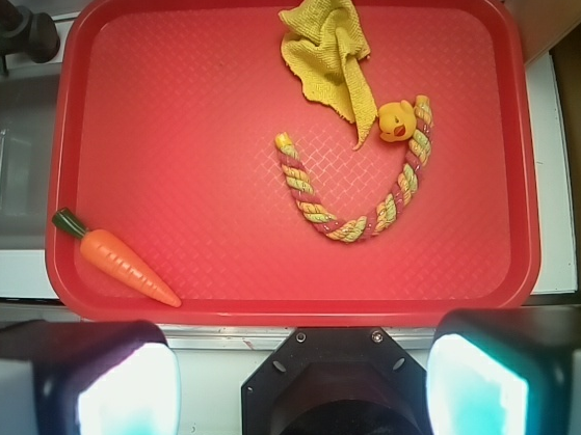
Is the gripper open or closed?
Open.
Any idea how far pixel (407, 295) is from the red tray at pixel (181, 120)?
Approximately 25.1cm
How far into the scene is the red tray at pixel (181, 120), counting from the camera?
Approximately 30.9cm
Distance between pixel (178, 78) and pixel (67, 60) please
Approximately 11.0cm
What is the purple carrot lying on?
The carrot is orange; it's on a red tray.
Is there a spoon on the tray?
No, there is no spoon on the tray.
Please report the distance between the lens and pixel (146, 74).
Approximately 31.5cm
